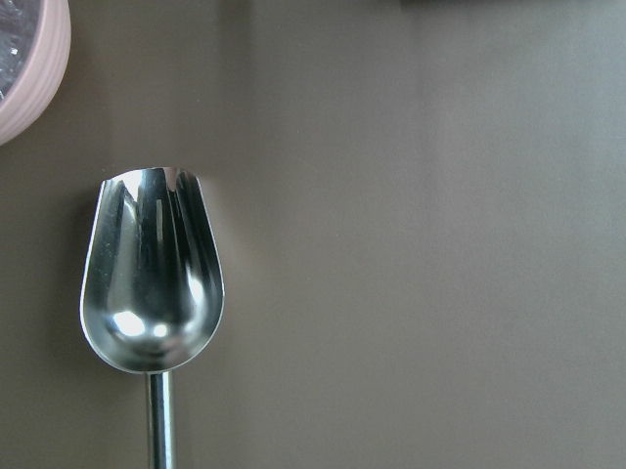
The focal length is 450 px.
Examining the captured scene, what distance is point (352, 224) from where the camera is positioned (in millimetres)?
350

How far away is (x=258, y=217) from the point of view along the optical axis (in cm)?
34.7

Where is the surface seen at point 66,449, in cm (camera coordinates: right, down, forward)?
(-19.0, 16.6, 34.4)

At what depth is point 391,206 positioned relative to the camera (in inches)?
13.80

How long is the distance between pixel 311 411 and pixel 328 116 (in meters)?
0.229

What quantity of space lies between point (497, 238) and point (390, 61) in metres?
0.161

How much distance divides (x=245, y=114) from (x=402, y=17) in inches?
5.62

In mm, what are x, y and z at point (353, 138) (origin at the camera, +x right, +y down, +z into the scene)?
(30, -73, 348)

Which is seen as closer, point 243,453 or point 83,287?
point 83,287

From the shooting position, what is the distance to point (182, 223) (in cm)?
33.0

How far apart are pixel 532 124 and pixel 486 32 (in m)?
0.080

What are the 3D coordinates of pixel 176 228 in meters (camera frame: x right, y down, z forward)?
(-0.100, -0.004, 0.330)

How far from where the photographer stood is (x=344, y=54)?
1.139ft

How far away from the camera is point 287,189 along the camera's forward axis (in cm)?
34.7

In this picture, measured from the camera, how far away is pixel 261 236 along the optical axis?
13.68 inches

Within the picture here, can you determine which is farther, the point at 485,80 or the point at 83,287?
the point at 485,80

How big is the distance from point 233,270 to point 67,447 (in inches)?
7.30

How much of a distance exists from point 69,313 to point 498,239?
334mm

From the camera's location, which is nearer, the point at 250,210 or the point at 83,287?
the point at 83,287

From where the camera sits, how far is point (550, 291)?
35.7cm

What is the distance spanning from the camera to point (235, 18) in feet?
1.127
